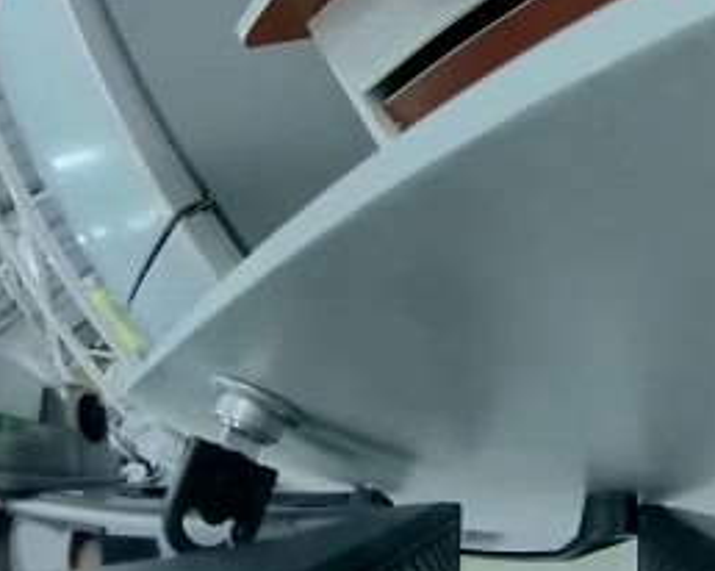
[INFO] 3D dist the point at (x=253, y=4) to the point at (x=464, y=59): 15.4 centimeters
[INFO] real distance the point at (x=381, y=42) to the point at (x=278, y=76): 35.3 centimeters
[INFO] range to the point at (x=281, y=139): 63.9 centimeters
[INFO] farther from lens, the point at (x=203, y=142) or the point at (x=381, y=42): The point at (x=203, y=142)
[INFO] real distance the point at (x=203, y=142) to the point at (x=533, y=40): 44.5 centimeters
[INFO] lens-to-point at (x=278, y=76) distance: 61.4 centimeters
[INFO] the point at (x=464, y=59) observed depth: 28.6 centimeters
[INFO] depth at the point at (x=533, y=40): 25.0 centimeters
